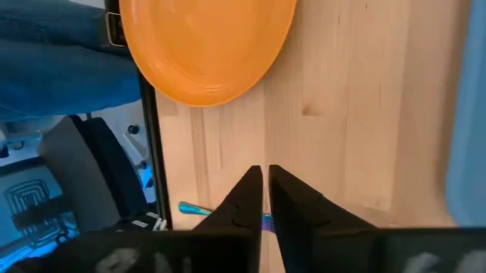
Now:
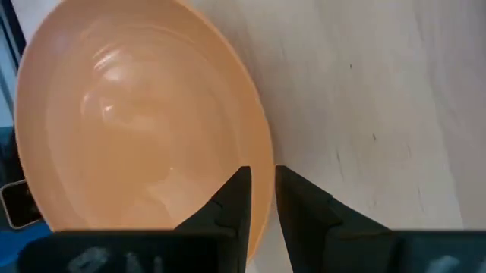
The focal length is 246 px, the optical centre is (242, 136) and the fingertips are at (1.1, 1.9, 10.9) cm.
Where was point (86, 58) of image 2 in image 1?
out of view
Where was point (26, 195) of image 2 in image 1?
[120, 25]
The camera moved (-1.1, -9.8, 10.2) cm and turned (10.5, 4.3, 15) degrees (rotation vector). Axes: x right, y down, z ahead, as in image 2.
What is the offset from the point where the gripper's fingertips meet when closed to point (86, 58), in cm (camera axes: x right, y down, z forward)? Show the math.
Match in image 1: out of view, so can't triangulate
Estimated depth ≈ 20.9 cm
Right of the camera ≈ -13.5 cm
Down from the camera ≈ -6.7 cm
Offset = (right, down, depth) - fingertips = (-13.5, -6.7, 20.9) - (1.1, 1.9, 10.9) = (-14.6, -8.6, 10.0) cm
Between the fingers? no
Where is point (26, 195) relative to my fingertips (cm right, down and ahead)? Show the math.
Match in image 1: (120, 25)
Lens distortion: small
Without the rotation = (120, 25) rotated by (-10.5, -4.3, -15) degrees = (84, 108)
Parallax in y = 108 - 195 = -87 px
Pixels from centre = 108 - 136 = -28 px
Depth = (focal length × move down - pixels from centre × move ahead) / parallax = (246 × (-9.8) - (-28) × 10.2) / (-87) = (-2410.8 - (-285.6)) / (-87) = -2125.2 / (-87) = 24.4 cm
Right of the camera ≈ -21.7 cm
Down from the camera ≈ 6.0 cm
Offset = (right, down, depth) - fingertips = (-21.7, 6.0, 24.4) - (1.1, 1.9, 10.9) = (-22.8, 4.1, 13.5) cm
Between the fingers? no
